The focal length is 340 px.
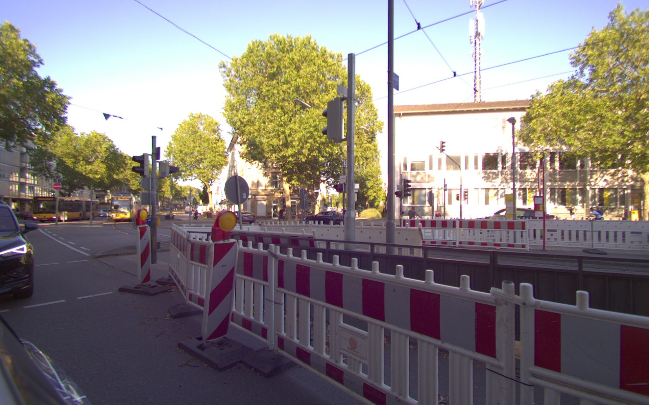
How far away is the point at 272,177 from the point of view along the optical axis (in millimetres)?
53376

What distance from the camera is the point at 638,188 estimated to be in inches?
1273

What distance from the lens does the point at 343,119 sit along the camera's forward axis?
4.89 meters

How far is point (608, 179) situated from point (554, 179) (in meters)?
4.89

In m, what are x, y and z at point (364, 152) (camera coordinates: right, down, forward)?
(6.16, -6.52, 46.28)

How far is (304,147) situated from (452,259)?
26.4 m

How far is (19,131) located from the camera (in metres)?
34.7

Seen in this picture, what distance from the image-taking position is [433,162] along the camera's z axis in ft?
123

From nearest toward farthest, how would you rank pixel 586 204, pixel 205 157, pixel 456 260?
pixel 456 260, pixel 586 204, pixel 205 157

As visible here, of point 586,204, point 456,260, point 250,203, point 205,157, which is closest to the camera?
point 456,260

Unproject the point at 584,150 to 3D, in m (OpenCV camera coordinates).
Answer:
(22.26, -4.21, 28.34)

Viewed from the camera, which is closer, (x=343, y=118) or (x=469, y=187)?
(x=343, y=118)

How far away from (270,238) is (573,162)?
42974 mm

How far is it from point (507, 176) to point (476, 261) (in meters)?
30.8

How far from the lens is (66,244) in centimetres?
1402

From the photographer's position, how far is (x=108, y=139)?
73422mm

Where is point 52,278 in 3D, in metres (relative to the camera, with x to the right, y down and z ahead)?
(-5.61, 1.58, 7.09)

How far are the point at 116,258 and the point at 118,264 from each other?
3.73 feet

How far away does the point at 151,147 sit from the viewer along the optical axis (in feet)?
28.9

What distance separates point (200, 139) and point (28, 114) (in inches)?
1453

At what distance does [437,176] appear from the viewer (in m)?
37.2

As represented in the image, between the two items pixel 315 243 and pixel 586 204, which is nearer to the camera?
pixel 315 243

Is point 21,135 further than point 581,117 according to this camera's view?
Yes
